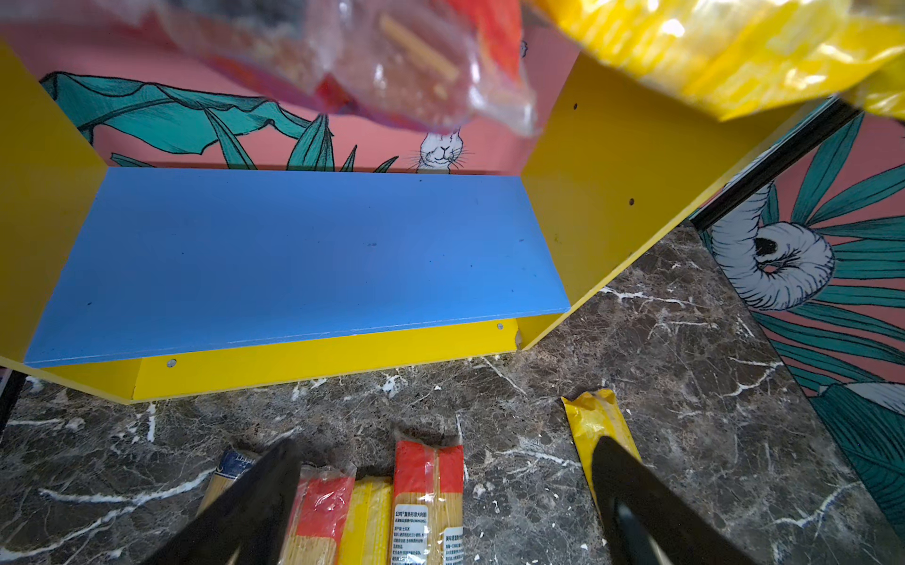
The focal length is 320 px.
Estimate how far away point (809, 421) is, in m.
0.528
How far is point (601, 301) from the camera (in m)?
0.568
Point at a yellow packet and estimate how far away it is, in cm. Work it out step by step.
Position in the image: (366, 534)
Edge pixels: (347, 519), (390, 524)
Apparent span = sqrt((390 - 347)^2 + (524 - 519)^2) = 43 px
Physical span: about 4.5 cm
Depth = focal length * physical span / apparent span = 320 * 4.5 / 43 = 33.5 cm
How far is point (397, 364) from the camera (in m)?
0.433
